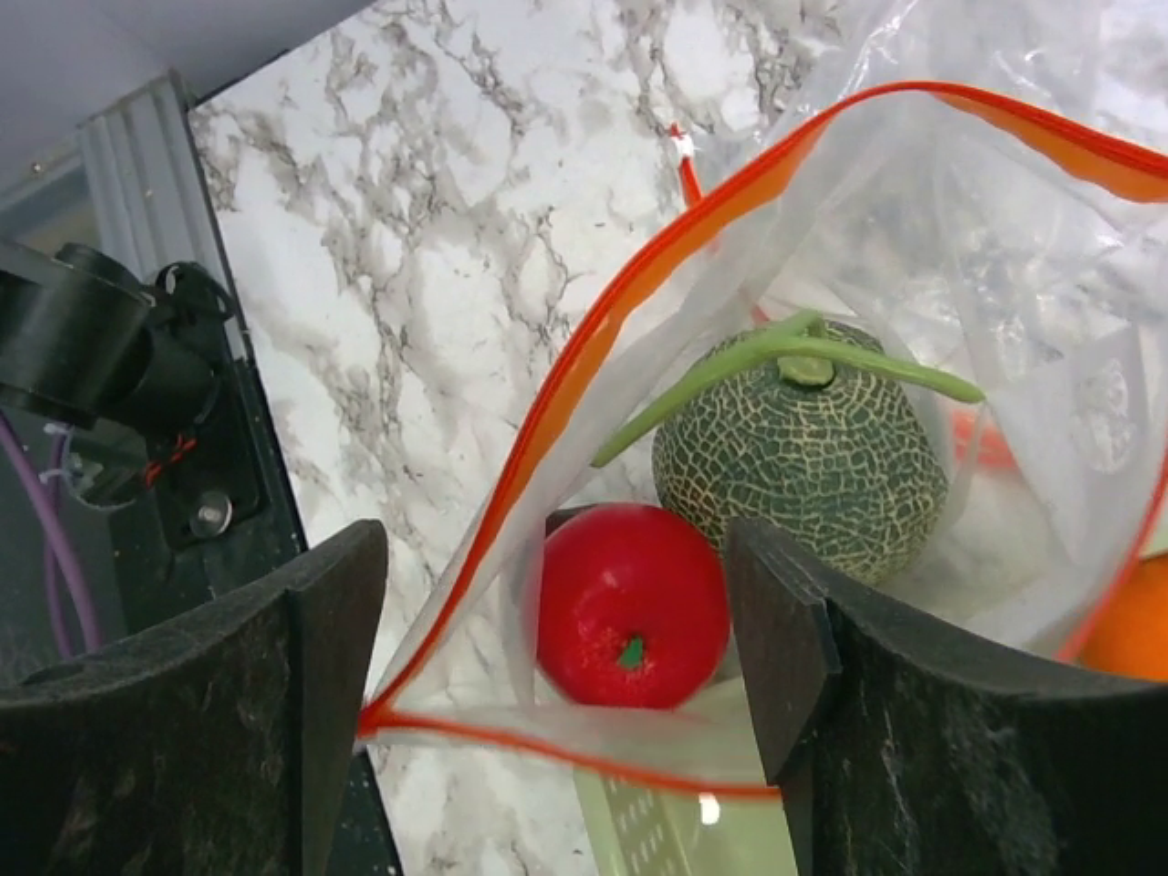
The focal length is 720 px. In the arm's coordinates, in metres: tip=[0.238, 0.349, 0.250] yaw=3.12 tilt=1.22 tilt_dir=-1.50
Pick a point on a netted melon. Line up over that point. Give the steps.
Netted melon: pixel (833, 460)
Spot straight below the gripper: (633, 587)
Offset right in the picture ≈ 0.070 m
Offset up in the picture ≈ 0.044 m
Picture right, in the arm's axes = (cos(yaw), sin(yaw)) = (cos(3.12), sin(3.12)) = (-1.000, 0.022)
Picture up, in the arm's axes = (-sin(yaw), cos(yaw)) = (-0.022, -1.000)
Move = offset right × picture right + offset up × picture up = 0.070 × (-1.000, 0.022) + 0.044 × (-0.022, -1.000) = (-0.071, -0.042) m
Target = tip + move = (0.238, 0.349) + (-0.071, -0.042) = (0.167, 0.307) m
Distance to move = √((-0.071)² + (-0.042)²) = 0.082 m
Already lined up (within 0.02 m)? 0.082 ≥ 0.02, so no
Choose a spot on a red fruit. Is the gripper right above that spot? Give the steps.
Red fruit: pixel (634, 612)
Spot straight below the gripper: (633, 587)
Offset right in the picture ≈ 0.000 m
Offset up in the picture ≈ -0.007 m
Picture right, in the arm's axes = (cos(yaw), sin(yaw)) = (cos(3.12), sin(3.12)) = (-1.000, 0.022)
Picture up, in the arm's axes = (-sin(yaw), cos(yaw)) = (-0.022, -1.000)
Move = offset right × picture right + offset up × picture up = 0.000 × (-1.000, 0.022) + (-0.007) × (-0.022, -1.000) = (0.000, 0.007) m
Target = tip + move = (0.238, 0.349) + (0.000, 0.007) = (0.238, 0.356) m
Distance to move = √(0.000² + 0.007²) = 0.007 m
Lined up (within 0.02 m)? 0.007 < 0.02, so yes
